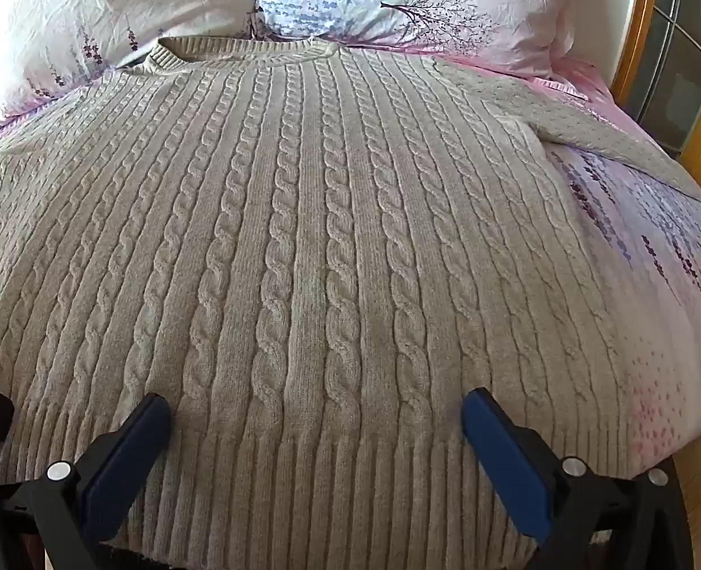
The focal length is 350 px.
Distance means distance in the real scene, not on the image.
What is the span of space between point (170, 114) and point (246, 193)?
0.14 meters

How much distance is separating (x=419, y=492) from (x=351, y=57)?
15.46 inches

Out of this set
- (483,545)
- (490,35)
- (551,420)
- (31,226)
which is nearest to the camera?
(483,545)

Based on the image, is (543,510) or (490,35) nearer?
(543,510)

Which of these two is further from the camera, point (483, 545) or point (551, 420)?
point (551, 420)

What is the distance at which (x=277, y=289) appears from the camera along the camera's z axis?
0.459 ft

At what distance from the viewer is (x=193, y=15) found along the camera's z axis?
0.29 meters

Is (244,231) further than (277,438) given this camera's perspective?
Yes

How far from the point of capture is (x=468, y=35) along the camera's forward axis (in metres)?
0.33

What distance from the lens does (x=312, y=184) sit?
183 mm

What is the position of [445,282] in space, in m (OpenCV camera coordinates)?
(0.041, -0.001, 0.149)

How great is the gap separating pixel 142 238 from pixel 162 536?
0.443 ft

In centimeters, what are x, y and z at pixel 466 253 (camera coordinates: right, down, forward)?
(5.5, -1.5, 16.0)

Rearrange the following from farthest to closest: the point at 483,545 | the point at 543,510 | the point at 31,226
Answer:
the point at 31,226 → the point at 483,545 → the point at 543,510

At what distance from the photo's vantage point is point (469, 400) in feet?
0.36

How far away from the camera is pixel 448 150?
21.7cm

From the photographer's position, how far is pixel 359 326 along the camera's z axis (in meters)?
0.13

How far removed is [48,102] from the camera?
12.12 inches

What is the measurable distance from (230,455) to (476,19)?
1.548 feet

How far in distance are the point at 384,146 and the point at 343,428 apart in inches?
6.71

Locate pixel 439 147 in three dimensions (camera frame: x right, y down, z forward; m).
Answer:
(0.061, -0.091, 0.217)

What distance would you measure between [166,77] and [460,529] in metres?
0.44

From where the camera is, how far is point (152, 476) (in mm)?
92
